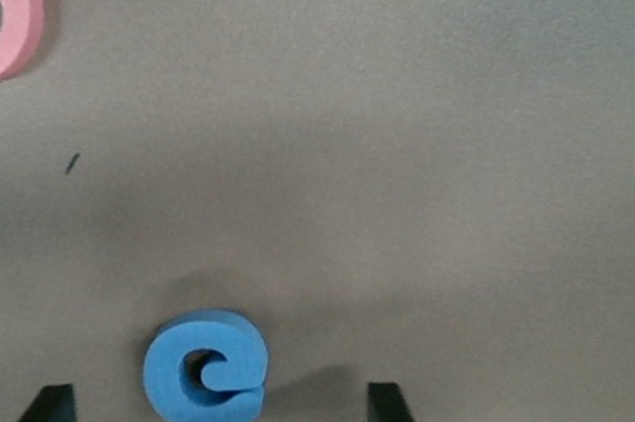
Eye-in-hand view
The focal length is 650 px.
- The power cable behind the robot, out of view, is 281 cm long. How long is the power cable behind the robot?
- 281 cm
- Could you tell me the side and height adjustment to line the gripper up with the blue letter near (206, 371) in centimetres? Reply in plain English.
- The offset is 0.3 centimetres to the left and 1.0 centimetres up.
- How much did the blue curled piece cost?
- Can't tell from the photo.
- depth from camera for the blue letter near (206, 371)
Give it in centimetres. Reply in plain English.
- The blue letter near (206, 371) sits about 16.3 centimetres away.
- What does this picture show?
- It shows a blue curled, letter-like piece on a plain grey-brown surface, with part of a pink piece in the corner and two dark gripper tips at the bottom edge.
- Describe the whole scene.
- A plain grey-brown surface fills the view, with a thick blue curled shape near the bottom and part of a pink curved piece at the top left corner. There is a short dark mark on the surface at the left. Two dark gripper tips show at the bottom edge.
